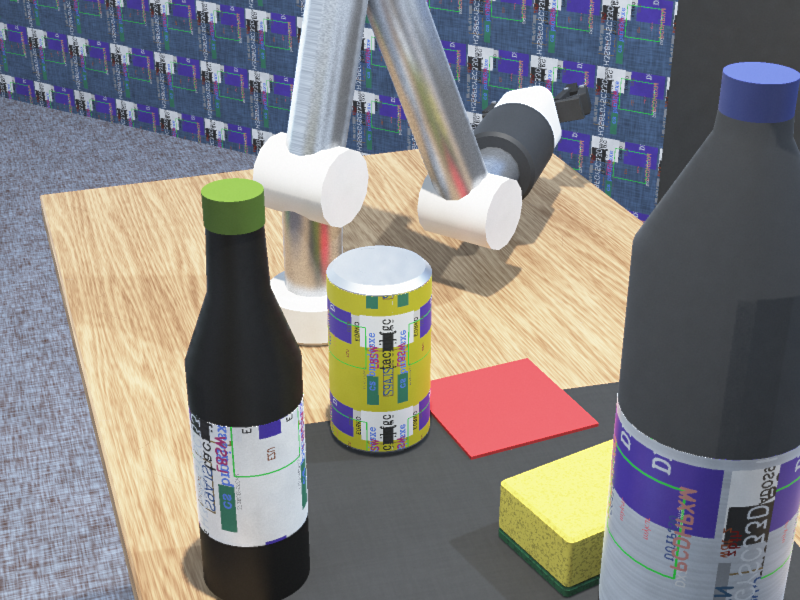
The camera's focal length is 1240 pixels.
If I'm looking through this camera, how far away is the bottle at (713, 365)? Write numbers in words. Five hundred nine millimetres
If I'm looking through this camera, how far away is the can at (379, 348)? Write numbers in words. Seven hundred sixty-two millimetres
If I'm looking through this camera, how far away is the tile at (504, 408)? Write numbers in words. Eight hundred forty-seven millimetres
If I'm looking through this camera, how far away is the point at (380, 346)? Write numbers in words. Seven hundred sixty-one millimetres
